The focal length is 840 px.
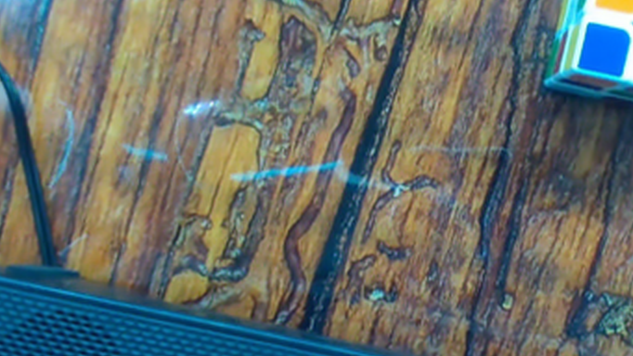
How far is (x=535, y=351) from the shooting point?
12.42 inches

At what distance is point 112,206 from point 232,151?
2.01 inches

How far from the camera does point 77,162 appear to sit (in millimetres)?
335

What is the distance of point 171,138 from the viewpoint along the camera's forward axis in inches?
12.98

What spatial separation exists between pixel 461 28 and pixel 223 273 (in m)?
0.131

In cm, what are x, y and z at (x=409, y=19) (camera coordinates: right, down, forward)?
(3.5, -6.0, 31.9)

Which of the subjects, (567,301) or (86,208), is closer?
(567,301)

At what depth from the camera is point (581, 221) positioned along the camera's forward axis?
0.313m

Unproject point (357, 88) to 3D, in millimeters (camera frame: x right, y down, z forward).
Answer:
(16, -34, 322)

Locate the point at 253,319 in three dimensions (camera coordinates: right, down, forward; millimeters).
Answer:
(-22, 51, 302)

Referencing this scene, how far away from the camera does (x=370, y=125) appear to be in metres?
0.321

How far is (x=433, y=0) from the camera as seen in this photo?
1.042 feet

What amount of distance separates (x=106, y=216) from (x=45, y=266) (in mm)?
28

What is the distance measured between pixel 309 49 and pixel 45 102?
0.334 feet

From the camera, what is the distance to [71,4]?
334 mm

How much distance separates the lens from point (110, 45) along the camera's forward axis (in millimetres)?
333

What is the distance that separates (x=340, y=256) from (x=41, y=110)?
0.413 feet

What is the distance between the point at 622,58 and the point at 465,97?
0.242 feet

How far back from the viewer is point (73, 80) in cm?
33.5
